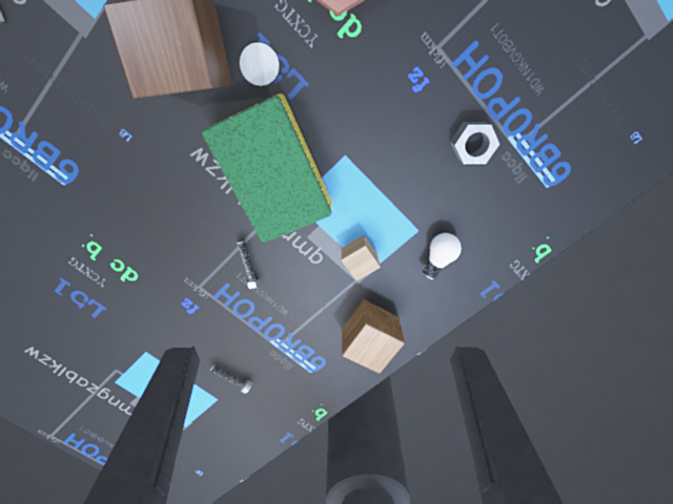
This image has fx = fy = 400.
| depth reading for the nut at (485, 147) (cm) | 27.3 |
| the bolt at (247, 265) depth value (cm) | 31.4 |
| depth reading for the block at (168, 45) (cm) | 21.3 |
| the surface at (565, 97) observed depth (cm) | 26.6 |
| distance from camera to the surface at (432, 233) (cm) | 30.9 |
